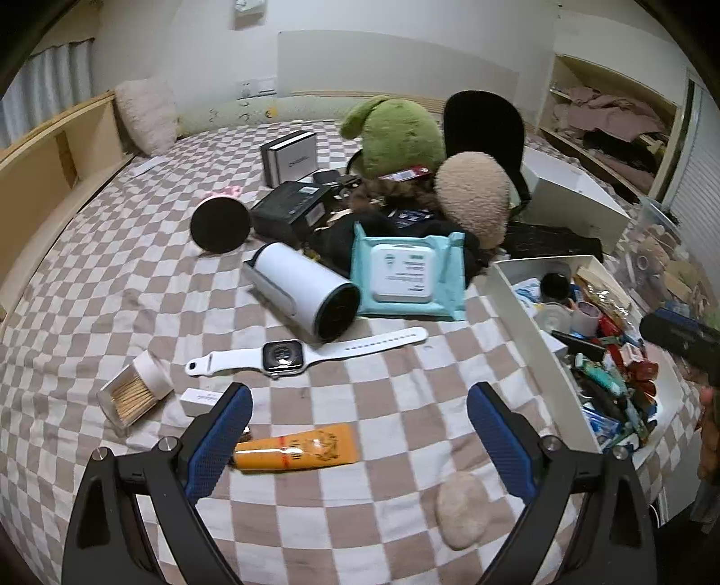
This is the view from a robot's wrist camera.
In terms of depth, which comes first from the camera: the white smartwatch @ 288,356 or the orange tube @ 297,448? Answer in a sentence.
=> The nearer one is the orange tube.
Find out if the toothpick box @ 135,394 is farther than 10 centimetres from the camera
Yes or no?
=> Yes
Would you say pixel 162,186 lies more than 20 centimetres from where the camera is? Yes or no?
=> Yes
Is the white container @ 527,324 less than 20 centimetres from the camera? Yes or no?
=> No
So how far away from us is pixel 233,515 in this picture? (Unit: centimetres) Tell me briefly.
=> Approximately 16.4 centimetres.
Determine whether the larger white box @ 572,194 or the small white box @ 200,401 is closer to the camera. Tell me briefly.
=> Closer: the small white box
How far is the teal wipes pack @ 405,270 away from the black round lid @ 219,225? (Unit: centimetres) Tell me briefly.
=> Straight line: 27.2 centimetres.
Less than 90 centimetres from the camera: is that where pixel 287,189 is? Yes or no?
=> Yes
